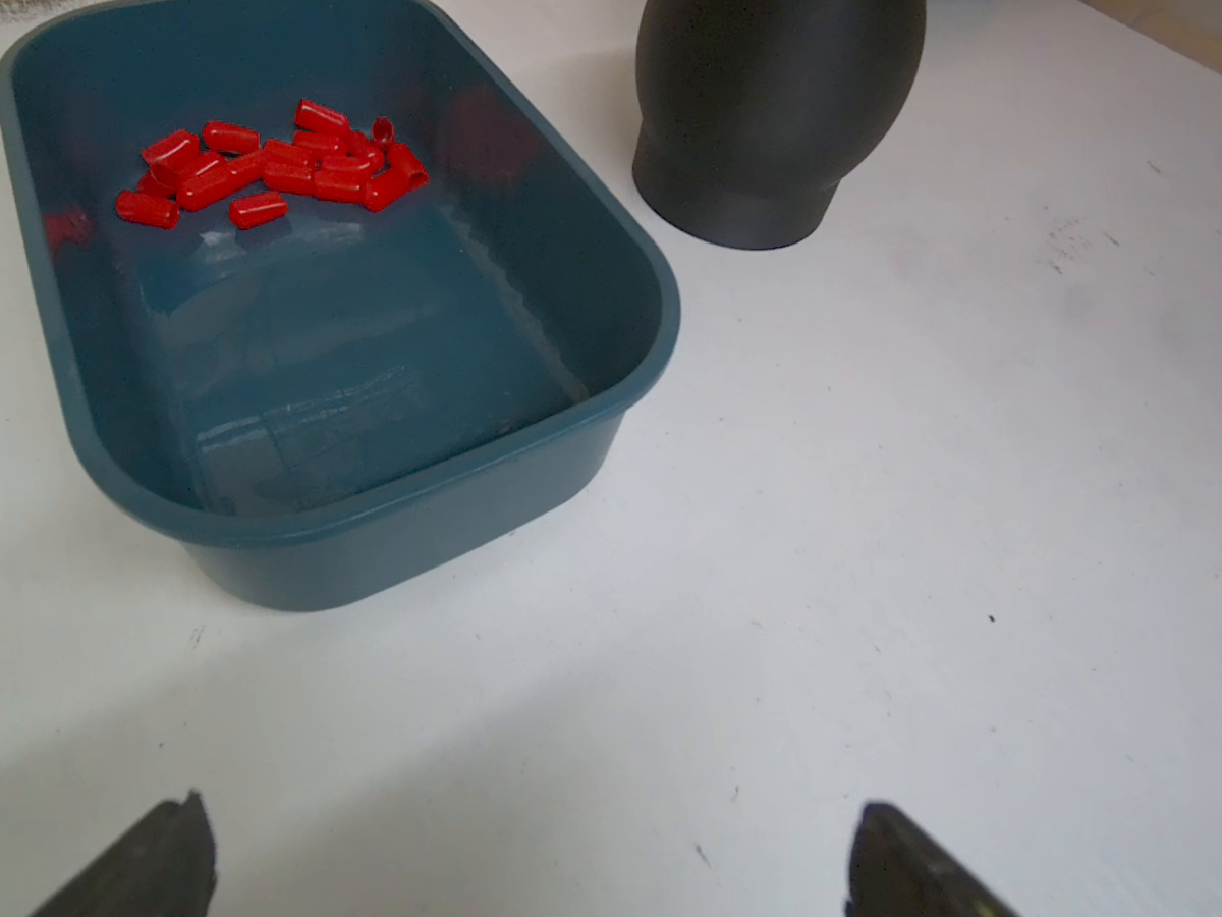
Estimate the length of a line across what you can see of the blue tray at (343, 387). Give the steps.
Real size: about 16.4 cm
Edges: (48, 346), (621, 207)
Size in the image = sqrt((621 - 48)^2 + (346 - 207)^2) = 590 px
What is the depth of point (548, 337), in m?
0.267
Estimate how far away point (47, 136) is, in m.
0.249
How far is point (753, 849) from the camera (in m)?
0.179
